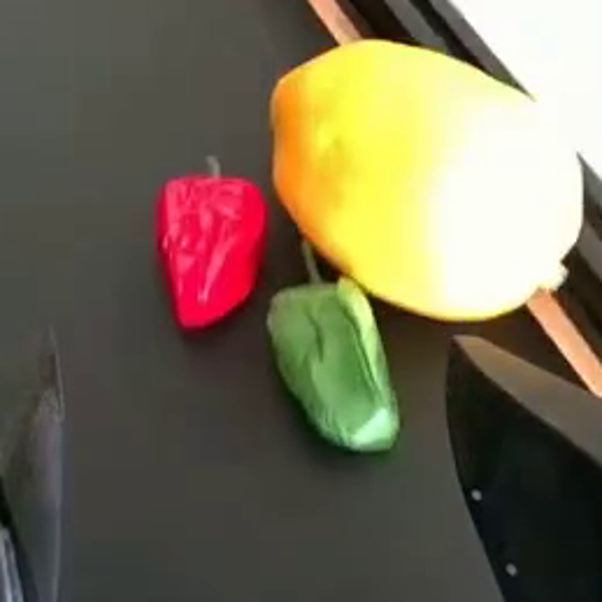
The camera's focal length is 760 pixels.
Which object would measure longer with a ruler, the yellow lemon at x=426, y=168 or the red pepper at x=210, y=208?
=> the yellow lemon
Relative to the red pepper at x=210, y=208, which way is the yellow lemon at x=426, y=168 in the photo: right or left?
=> right
